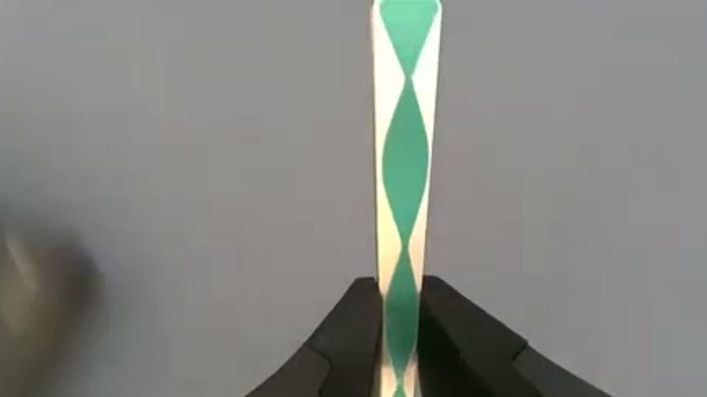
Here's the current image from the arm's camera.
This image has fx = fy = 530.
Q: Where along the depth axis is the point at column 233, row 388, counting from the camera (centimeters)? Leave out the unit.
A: 19.5
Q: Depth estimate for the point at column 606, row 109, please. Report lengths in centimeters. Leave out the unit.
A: 20.0
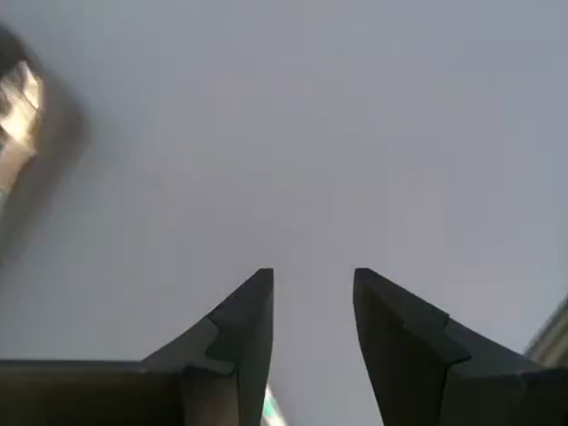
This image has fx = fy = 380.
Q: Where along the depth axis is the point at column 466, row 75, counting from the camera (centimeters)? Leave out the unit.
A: 26.4
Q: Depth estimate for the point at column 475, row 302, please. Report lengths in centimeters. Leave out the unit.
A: 28.0
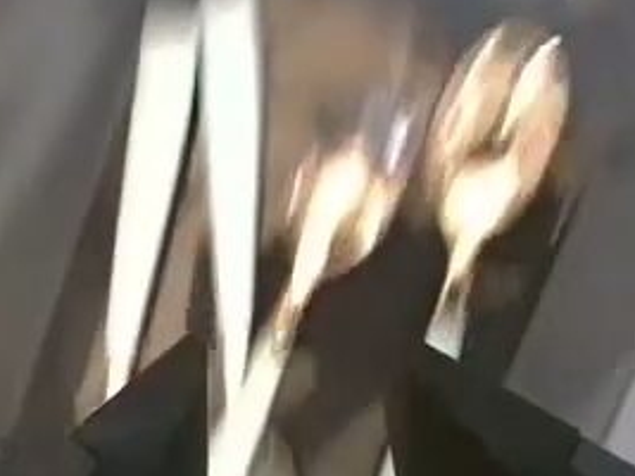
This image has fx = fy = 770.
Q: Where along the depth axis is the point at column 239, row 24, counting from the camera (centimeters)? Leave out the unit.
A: 19.2
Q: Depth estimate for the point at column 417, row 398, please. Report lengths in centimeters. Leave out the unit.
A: 9.3
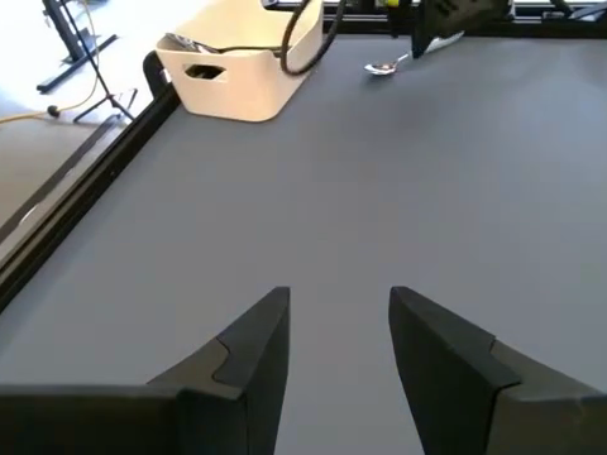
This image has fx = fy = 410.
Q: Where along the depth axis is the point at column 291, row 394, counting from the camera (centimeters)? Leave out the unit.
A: 25.1
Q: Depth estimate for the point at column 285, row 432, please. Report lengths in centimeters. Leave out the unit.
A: 23.7
